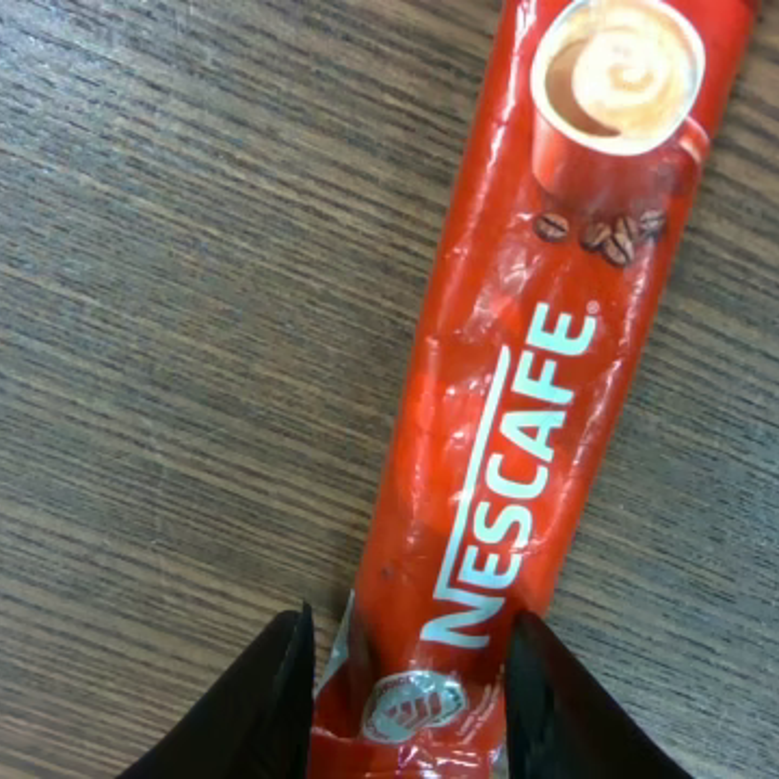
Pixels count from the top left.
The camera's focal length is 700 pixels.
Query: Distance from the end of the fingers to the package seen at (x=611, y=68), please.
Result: 3.0 in
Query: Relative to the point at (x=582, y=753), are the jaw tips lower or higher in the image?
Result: higher
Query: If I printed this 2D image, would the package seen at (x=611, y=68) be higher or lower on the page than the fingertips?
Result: higher
